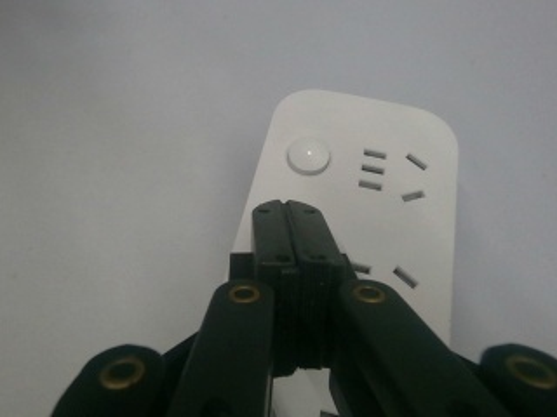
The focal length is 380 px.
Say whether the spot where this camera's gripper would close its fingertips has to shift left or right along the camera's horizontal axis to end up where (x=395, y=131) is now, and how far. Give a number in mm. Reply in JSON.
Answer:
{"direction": "right", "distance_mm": 43}

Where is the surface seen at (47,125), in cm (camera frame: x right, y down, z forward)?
(-10.9, -3.9, 16.9)

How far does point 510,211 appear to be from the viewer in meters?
0.167

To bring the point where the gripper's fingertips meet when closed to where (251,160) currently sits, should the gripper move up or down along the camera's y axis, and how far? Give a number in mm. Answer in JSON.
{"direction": "up", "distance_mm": 30}

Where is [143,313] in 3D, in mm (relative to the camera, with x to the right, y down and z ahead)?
(-51, 40, 137)

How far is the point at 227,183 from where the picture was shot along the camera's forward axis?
16.3 centimetres

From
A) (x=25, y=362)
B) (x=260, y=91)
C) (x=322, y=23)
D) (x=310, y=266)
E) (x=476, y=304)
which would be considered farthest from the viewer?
(x=322, y=23)

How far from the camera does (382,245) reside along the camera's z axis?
0.121 meters

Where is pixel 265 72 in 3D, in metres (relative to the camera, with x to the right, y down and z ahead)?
(-0.007, -0.069, 0.190)

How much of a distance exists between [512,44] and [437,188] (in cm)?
13.1

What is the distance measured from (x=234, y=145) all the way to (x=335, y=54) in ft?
0.248

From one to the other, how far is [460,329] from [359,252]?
57 millimetres

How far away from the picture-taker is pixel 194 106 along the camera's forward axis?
0.587 ft

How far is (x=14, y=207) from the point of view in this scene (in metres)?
0.151

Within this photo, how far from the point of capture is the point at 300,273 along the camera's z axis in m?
0.073

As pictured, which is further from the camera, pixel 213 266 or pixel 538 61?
pixel 538 61

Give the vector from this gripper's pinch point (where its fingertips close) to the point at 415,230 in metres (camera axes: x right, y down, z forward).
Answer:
(0.045, -0.002, 0.011)

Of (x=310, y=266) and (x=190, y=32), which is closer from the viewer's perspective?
(x=310, y=266)

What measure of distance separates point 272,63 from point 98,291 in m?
0.136

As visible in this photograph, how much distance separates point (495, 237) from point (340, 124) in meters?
0.081

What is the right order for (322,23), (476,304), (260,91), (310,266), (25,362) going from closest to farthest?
(310,266)
(25,362)
(476,304)
(260,91)
(322,23)

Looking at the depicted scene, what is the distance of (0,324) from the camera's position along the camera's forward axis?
0.131m

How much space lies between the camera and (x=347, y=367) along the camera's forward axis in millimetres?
68

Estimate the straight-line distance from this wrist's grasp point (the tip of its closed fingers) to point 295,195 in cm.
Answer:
2.1

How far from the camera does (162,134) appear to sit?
0.561 ft

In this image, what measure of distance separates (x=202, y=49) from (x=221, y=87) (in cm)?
2.8

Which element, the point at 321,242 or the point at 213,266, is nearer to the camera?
the point at 321,242
